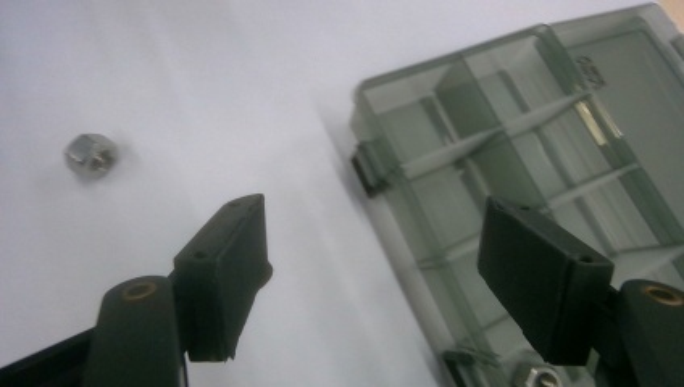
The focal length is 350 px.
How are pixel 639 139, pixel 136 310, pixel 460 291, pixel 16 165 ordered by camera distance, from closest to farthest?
pixel 136 310
pixel 460 291
pixel 16 165
pixel 639 139

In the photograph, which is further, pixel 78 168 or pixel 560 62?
pixel 560 62

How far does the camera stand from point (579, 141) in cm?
21.7

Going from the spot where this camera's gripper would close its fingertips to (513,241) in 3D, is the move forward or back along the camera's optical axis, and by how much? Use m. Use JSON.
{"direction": "back", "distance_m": 0.026}

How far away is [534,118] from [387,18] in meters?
0.12

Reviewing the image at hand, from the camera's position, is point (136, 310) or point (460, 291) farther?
point (460, 291)

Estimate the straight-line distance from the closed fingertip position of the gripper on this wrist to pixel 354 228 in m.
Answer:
0.09

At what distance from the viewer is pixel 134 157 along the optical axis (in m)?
0.19

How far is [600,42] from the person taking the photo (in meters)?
0.26

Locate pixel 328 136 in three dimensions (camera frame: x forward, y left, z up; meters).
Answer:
(0.213, 0.007, 0.036)

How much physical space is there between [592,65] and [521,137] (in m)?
0.09

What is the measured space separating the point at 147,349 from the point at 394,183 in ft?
0.46

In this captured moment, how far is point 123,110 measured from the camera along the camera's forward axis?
200 millimetres

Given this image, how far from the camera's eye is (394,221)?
0.20 meters

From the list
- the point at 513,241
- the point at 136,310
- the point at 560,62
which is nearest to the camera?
the point at 136,310

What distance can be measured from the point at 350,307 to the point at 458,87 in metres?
0.14

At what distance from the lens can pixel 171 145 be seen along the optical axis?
0.651 ft

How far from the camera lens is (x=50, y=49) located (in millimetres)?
203

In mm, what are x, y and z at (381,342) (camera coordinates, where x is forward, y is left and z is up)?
(186, -22, -79)

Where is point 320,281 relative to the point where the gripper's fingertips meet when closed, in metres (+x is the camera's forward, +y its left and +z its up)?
(0.078, 0.020, -0.039)

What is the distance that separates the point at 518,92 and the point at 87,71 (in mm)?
272

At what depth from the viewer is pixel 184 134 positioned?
0.660ft

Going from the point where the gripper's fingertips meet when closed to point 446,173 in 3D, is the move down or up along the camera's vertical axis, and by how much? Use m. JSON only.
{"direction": "up", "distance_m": 0.021}

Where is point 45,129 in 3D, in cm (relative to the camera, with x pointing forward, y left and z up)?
(19.2, 16.3, 3.6)

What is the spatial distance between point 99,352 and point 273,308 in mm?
137

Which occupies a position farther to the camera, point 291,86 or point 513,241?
point 291,86

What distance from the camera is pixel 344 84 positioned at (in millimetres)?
225
